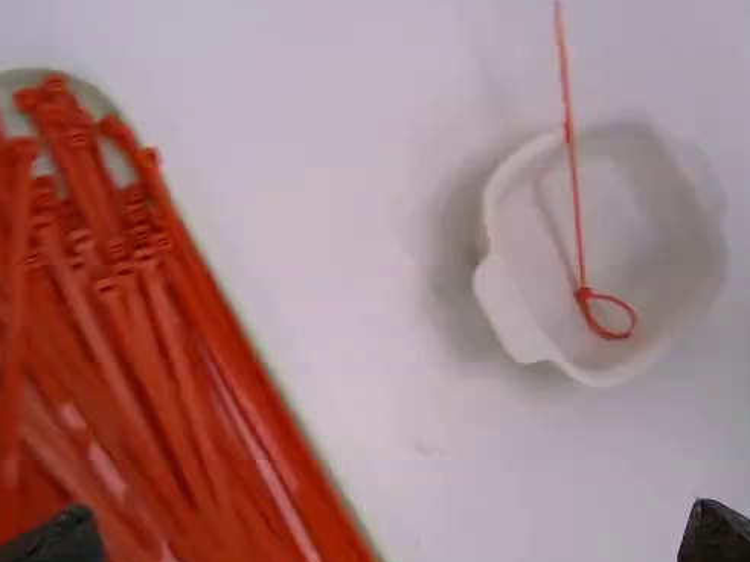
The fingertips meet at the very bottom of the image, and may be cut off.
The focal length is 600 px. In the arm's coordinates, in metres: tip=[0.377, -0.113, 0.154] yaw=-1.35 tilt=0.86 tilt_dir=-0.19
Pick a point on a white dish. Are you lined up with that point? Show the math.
White dish: pixel (516, 323)
Where the gripper would land if lowered vertically: (216, 519)
Offset right in the image ~ 0.139 m
Offset up in the image ~ 0.095 m
Image right, in the arm's axes = (cos(yaw), sin(yaw)) = (cos(-1.35), sin(-1.35)) = (0.219, -0.976)
Image up, in the arm's axes = (-sin(yaw), cos(yaw)) = (0.976, 0.219)
Move = offset right * image right + offset up * image up = 0.139 * (0.219, -0.976) + 0.095 * (0.976, 0.219) = (0.123, -0.115) m
New position = tip + move = (0.377, -0.113) + (0.123, -0.115) = (0.500, -0.228) m
Distance to move = sqrt(0.123**2 + (-0.115)**2) = 0.168 m
Lined up (within 0.02 m)? 0.168 >= 0.02, so no
